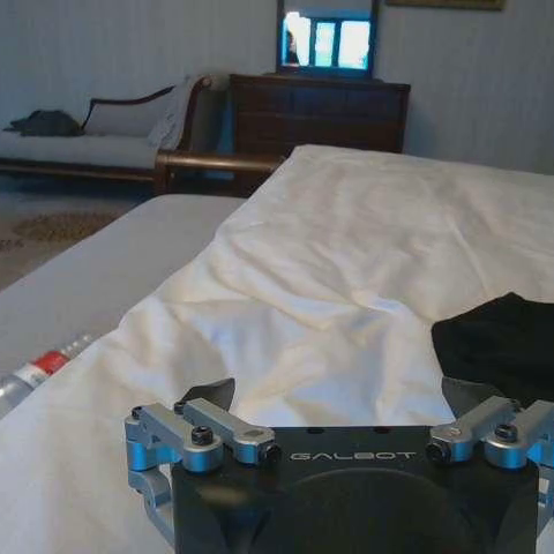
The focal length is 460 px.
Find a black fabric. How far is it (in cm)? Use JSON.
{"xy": [42, 124], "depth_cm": 315.1}
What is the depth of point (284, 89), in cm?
288.6
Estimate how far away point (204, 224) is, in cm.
137.2
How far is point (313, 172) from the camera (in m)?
1.259
